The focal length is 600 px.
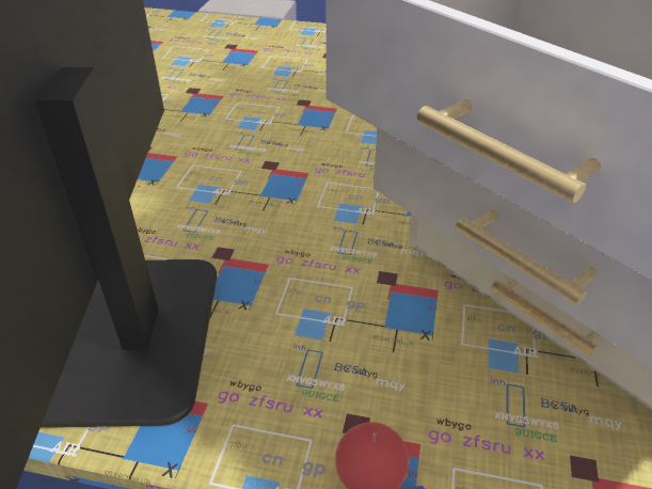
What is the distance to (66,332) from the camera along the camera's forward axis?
1.542 feet

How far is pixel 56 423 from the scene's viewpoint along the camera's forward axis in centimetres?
53.5

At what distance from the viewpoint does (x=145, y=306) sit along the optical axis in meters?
0.59

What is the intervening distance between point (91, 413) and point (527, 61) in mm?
462

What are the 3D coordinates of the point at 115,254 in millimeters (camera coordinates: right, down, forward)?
(-181, 9, 516)

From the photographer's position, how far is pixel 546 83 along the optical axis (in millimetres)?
329

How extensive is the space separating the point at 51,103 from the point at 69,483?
125.2 centimetres

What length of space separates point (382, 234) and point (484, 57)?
16.23 inches

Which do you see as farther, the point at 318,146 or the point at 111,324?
the point at 318,146

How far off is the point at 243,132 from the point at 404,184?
17.89 inches

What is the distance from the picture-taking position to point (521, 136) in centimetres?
35.7

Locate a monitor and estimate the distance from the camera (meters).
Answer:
(29, 226), 0.413 meters

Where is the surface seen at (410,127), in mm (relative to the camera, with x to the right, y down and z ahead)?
(60, -84, 429)

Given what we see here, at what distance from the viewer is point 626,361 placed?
540 mm

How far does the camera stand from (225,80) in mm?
1088

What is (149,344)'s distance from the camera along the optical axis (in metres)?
0.60
